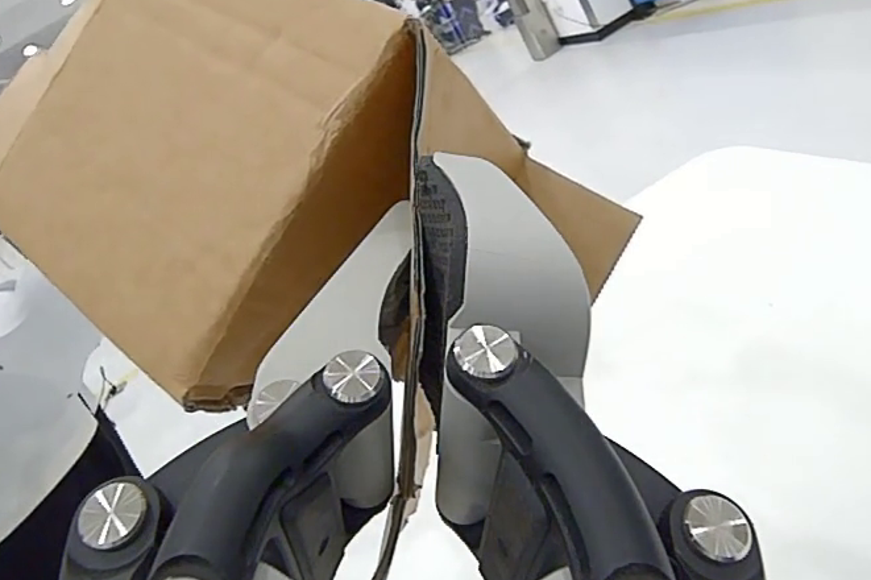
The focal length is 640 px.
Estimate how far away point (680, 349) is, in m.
0.490
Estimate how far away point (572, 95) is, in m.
3.795
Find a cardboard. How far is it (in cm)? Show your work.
Pixel: (210, 148)
Edge pixels: (114, 341), (400, 16)
Apparent size = √((400 - 114)² + (341 - 16)²) = 433 px
Actual size ≈ 8.1 cm
Depth = focal length · actual size / apparent size = 640 · 8.1 / 433 = 12.0 cm
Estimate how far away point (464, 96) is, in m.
0.137
